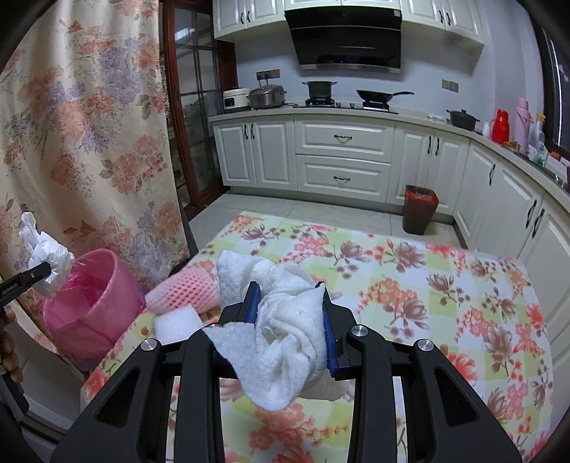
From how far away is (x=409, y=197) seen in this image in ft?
4.251

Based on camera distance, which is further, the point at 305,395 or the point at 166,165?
the point at 166,165

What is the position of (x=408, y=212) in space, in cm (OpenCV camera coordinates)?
(85.7, -16.4, 136.4)

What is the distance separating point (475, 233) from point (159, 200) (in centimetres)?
165.5

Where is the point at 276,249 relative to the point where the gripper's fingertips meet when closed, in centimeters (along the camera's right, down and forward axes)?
(-2.0, -0.8, 32.6)

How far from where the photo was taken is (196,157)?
1.923 meters

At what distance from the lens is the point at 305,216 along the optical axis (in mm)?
1701

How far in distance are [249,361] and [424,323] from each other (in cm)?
32.2

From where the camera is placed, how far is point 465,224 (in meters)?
1.181

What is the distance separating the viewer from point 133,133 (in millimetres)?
457

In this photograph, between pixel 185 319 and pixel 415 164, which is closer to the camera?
pixel 185 319

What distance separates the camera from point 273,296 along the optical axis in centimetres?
10.8

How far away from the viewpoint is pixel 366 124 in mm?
1315

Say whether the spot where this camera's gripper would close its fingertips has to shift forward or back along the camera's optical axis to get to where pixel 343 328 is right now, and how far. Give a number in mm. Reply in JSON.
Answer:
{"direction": "back", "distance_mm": 48}

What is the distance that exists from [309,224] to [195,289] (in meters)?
0.304

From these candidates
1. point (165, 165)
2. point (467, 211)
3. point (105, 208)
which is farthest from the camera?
point (467, 211)

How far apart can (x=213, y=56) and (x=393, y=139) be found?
1940 mm

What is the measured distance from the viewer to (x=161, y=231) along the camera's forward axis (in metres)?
0.634

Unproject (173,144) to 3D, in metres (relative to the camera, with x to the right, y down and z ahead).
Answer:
(-1.053, -0.849, 1.739)

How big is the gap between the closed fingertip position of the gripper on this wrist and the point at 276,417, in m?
0.193

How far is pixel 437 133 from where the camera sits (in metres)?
1.123

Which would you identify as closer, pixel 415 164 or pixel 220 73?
pixel 415 164

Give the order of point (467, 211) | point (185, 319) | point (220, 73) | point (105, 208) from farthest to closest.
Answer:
point (220, 73) > point (467, 211) > point (105, 208) > point (185, 319)

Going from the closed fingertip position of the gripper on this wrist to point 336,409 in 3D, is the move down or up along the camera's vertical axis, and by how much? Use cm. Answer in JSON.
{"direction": "down", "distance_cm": 17.2}

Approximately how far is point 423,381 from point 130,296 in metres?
0.456

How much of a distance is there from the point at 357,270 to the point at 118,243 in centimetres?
57.6

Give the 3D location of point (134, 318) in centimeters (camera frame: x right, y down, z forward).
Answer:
(-29.3, 16.0, 32.8)
